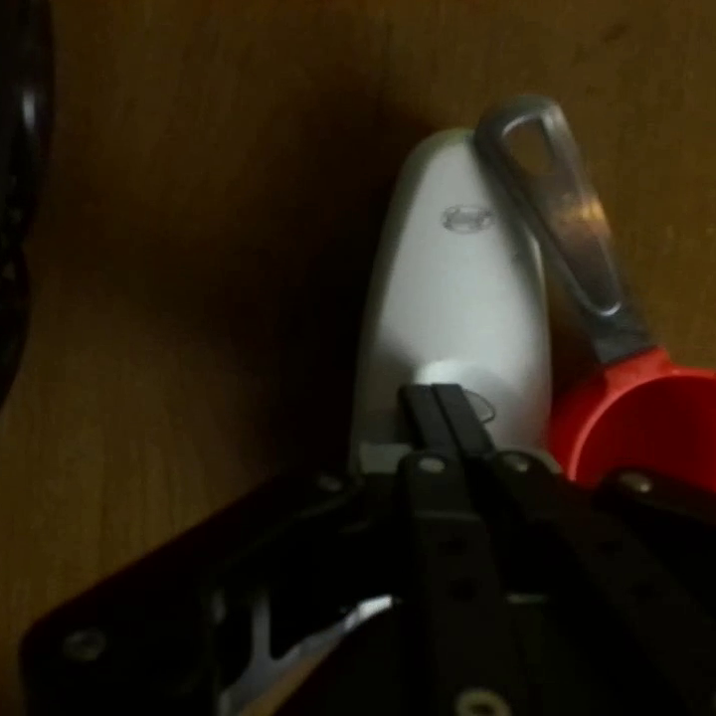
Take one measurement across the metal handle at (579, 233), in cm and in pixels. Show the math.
Physical size ≈ 6.7 cm
Opposite edges: (504, 104), (647, 349)
Apparent size = sqrt((647 - 504)^2 + (349 - 104)^2) = 284 px
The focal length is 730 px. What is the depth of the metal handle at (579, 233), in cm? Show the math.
Distance = focal length * physical size / apparent size = 730 * 6.7 / 284 = 17.2 cm
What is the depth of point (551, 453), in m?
0.175
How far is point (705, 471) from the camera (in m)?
0.181
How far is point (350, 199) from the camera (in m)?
0.197
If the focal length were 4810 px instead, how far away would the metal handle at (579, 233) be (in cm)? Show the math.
Distance = focal length * physical size / apparent size = 4810 * 6.7 / 284 = 113.5 cm
